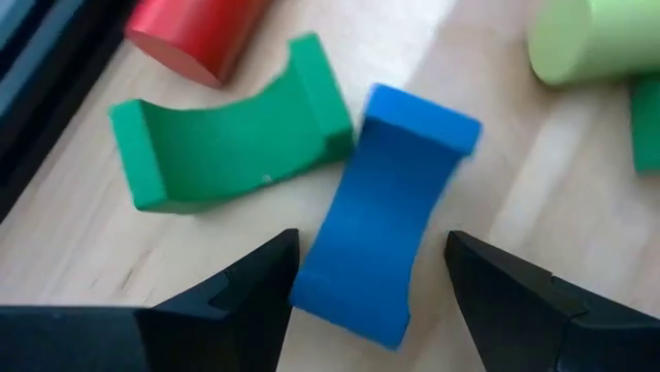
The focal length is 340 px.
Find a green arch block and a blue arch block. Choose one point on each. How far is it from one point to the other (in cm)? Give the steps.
Green arch block: pixel (202, 155), depth ≈ 9.9 cm
Blue arch block: pixel (418, 137), depth ≈ 8.1 cm
Gap in the image plane ≈ 6.0 cm
Depth gap = 9.9 − 8.1 = 1.8 cm
Straight-line distance = √(gap in the image plane² + depth gap²) = √(6.0² + 1.8²) = 6.3 cm
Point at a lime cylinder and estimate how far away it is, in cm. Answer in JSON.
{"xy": [594, 36], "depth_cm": 8.6}
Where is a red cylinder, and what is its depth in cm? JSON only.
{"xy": [191, 32], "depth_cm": 9.5}
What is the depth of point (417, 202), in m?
0.089
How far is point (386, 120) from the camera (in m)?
0.080
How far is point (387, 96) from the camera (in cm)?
8.0
